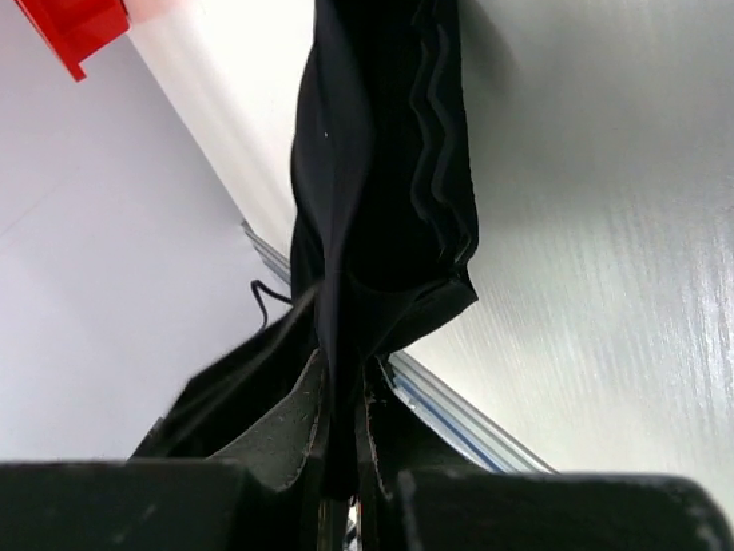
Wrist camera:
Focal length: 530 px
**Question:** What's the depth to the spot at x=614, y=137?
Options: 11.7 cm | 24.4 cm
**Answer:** 11.7 cm

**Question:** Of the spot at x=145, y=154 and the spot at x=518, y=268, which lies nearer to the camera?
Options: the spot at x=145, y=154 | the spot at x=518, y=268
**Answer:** the spot at x=518, y=268

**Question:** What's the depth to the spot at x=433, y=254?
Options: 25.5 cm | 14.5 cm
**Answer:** 14.5 cm

